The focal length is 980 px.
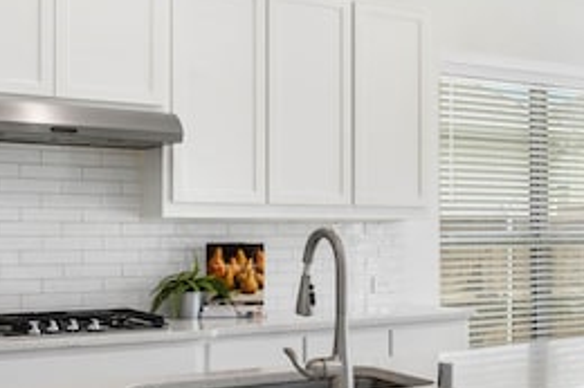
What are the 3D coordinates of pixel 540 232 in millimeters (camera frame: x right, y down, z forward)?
(1536, 232, 5928)

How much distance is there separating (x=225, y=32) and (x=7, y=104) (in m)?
0.99

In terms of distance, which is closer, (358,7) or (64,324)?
(64,324)

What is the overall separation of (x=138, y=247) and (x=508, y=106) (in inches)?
99.3

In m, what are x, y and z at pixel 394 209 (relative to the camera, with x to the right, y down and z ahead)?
(0.49, 0.07, 4.66)

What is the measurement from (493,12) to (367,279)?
1.66 meters

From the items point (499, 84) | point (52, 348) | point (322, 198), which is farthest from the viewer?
point (499, 84)

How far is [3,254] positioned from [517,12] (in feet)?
9.98

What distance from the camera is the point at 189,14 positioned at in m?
4.16

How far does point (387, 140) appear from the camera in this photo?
465 centimetres

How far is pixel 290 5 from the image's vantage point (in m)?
4.42

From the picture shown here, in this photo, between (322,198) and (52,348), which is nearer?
(52,348)

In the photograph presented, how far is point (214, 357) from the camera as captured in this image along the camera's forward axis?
3.91m

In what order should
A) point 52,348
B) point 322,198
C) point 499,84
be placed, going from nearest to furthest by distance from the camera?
point 52,348, point 322,198, point 499,84

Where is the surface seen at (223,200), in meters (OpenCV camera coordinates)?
(-0.28, 0.03, 4.25)

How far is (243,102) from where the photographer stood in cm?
429

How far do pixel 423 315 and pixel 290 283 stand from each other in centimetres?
71

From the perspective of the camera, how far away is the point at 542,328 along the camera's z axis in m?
5.92

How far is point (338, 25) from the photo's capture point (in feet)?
14.9

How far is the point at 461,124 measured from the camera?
564cm

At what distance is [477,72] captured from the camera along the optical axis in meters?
5.68

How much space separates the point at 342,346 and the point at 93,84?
2.14m

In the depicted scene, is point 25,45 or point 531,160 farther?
point 531,160
